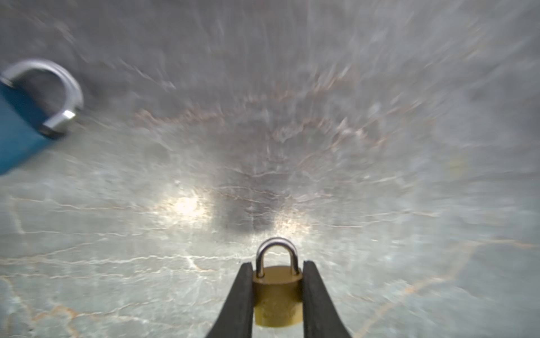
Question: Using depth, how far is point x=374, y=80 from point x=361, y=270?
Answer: About 137 millimeters.

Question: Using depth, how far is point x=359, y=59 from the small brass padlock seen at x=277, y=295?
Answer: About 138 millimeters.

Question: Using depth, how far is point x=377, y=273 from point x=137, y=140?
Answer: About 200 millimeters.

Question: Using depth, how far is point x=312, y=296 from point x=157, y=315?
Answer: About 129 millimeters.

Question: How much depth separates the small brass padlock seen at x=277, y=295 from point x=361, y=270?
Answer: About 74 millimeters.

